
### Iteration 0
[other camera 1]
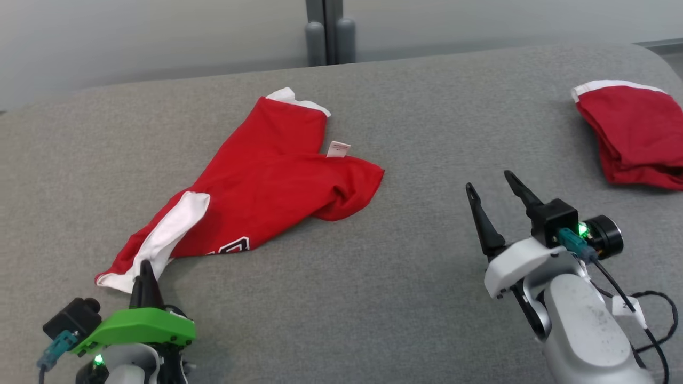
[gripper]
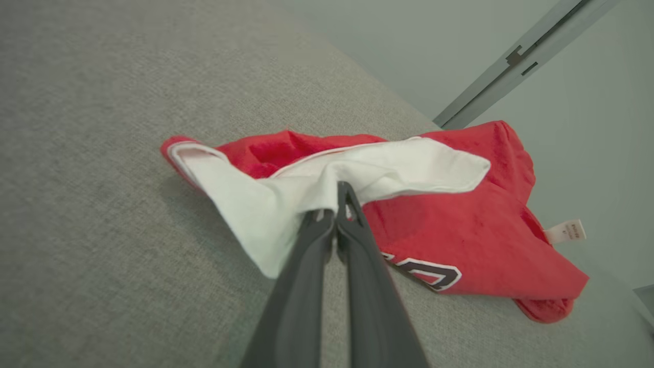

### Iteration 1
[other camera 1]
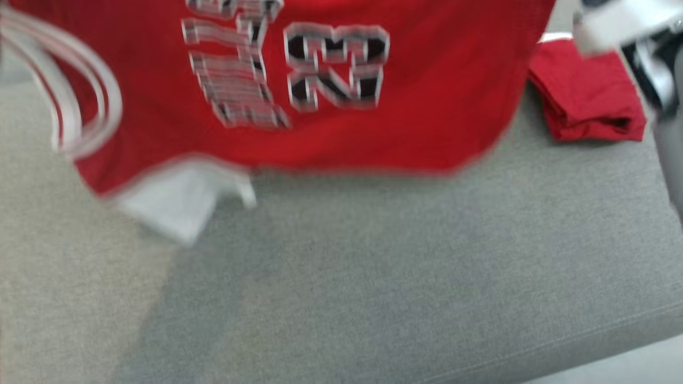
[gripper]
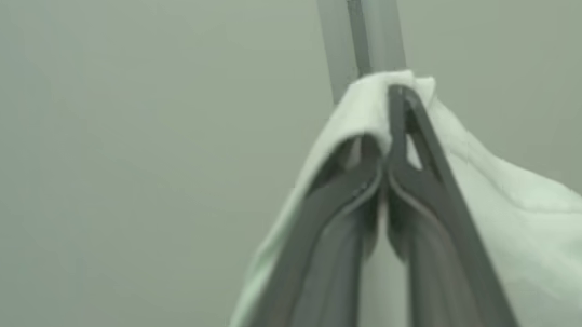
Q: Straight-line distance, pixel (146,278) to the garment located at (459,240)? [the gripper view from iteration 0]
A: 0.185m
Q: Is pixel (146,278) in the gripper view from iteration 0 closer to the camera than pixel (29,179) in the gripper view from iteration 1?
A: yes
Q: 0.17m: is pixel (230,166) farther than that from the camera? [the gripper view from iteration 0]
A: no
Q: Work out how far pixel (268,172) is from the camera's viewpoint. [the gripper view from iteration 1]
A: 0.544m
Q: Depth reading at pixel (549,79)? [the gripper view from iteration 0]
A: 0.531m
